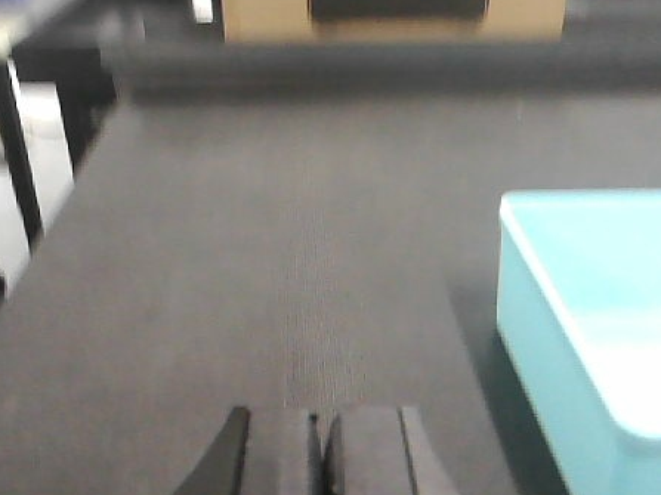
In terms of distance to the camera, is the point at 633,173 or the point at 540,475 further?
the point at 633,173

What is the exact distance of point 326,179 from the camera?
80.8 centimetres

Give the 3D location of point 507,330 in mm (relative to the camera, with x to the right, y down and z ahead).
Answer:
(130, 61, 539)

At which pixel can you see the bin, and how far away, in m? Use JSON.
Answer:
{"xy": [651, 370], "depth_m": 0.525}

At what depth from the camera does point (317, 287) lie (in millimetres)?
625

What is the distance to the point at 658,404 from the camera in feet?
1.631

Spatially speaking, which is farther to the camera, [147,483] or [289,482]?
[147,483]

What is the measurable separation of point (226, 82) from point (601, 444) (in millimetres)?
781

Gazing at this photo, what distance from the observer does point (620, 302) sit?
0.571m

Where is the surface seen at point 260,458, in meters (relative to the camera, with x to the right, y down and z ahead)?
(-0.009, 0.026, 0.091)

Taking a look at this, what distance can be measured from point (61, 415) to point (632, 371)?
395 mm

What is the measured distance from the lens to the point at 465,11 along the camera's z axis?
1.018 meters

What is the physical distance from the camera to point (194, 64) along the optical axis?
1.007 meters

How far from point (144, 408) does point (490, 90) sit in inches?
28.71

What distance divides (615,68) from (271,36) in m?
0.483

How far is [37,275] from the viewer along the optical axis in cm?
64.4

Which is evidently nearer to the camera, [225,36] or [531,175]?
[531,175]

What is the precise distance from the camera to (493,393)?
50.6cm
